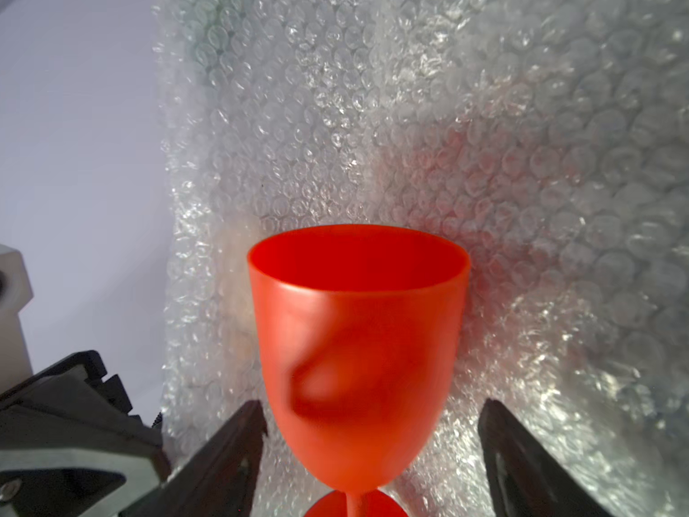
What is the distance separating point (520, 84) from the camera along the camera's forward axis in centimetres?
9.8

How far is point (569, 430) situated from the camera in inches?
4.07

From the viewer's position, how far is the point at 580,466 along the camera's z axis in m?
0.102

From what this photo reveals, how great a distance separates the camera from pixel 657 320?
7.9cm

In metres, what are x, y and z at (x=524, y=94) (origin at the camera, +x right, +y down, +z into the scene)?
(0.061, -0.052, 0.097)

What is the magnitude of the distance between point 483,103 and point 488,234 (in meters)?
0.046

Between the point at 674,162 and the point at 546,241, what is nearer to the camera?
the point at 674,162

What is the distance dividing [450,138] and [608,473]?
0.123 metres

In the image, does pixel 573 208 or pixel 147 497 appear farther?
pixel 147 497

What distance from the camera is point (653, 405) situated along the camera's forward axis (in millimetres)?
83

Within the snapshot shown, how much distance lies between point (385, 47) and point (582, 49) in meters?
0.084

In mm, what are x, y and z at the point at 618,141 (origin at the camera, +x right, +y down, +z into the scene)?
(78, -31, 79)

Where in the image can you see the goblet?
(356,335)

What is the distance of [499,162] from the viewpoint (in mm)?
108

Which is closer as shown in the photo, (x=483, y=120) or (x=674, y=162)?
(x=674, y=162)

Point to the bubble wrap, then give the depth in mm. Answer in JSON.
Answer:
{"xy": [496, 171], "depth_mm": 110}

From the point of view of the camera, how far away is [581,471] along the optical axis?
0.335ft

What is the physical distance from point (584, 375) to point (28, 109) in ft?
2.375

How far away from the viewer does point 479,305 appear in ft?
0.414
